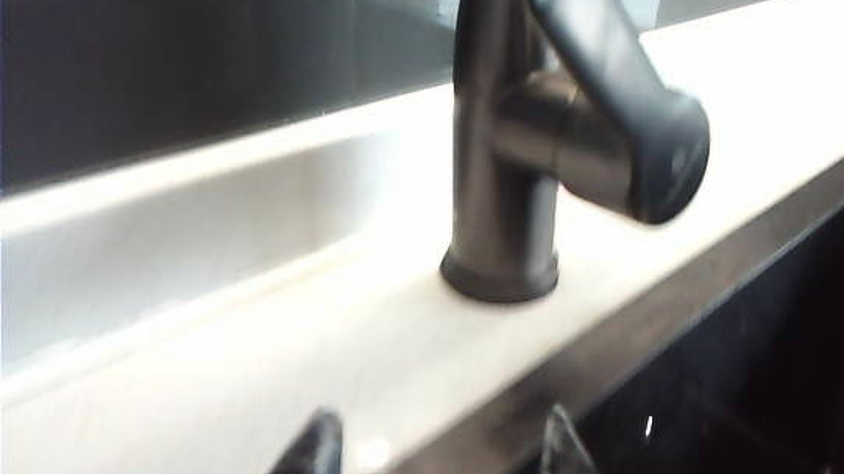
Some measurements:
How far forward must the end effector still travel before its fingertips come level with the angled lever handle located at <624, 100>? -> 105 mm
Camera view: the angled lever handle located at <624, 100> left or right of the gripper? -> right
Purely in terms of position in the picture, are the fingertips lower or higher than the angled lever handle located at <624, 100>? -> lower
